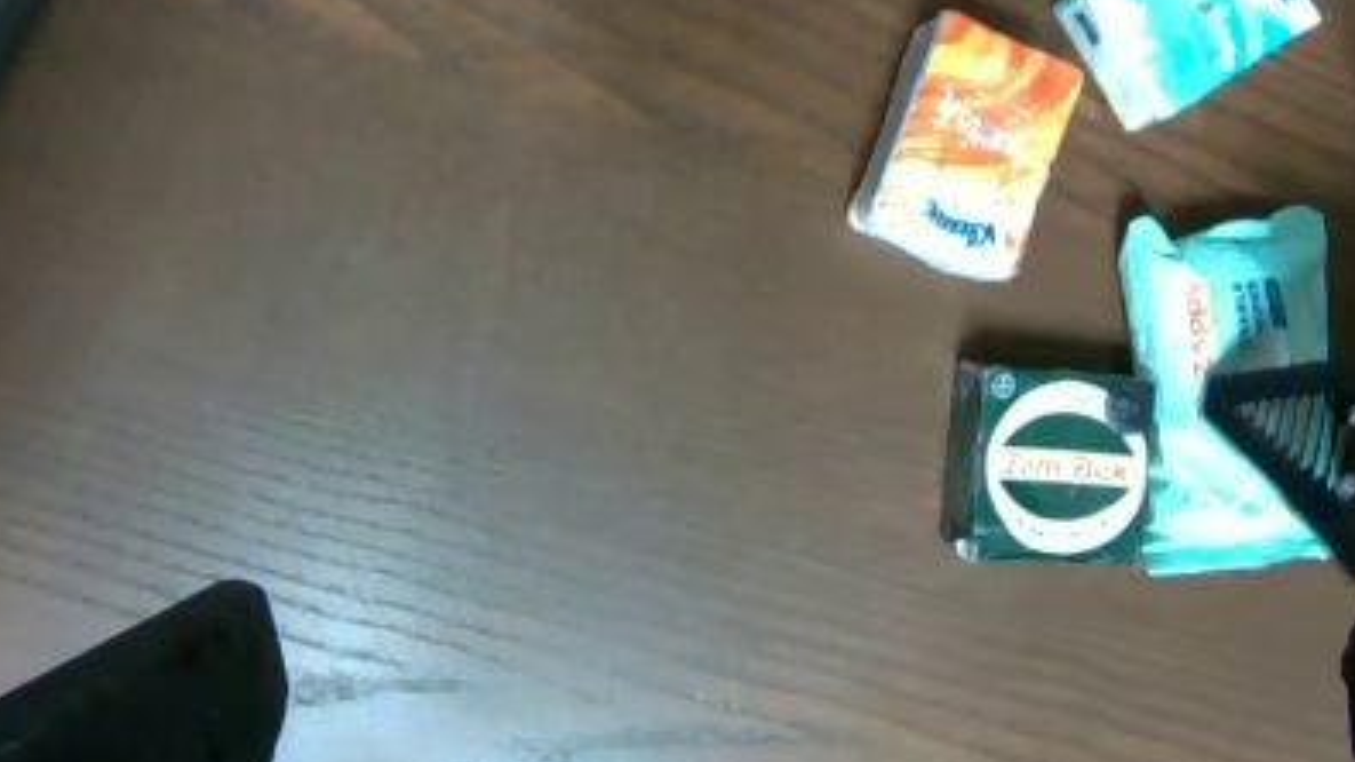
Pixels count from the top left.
### How far does the small teal pack at (1195, 8) lie from the point of view of this shot, in mm?
From the look of it, the small teal pack at (1195, 8) is 368mm from the camera.

### How far is the small teal pack at (1195, 8) located from the orange packet at (982, 108), in mm?
From the small teal pack at (1195, 8) to the orange packet at (982, 108) it is 83mm.

### For the orange packet, is its width over 40mm? (Y/N)
Y

### the depth at the orange packet, in mm?
The orange packet has a depth from the camera of 351mm.

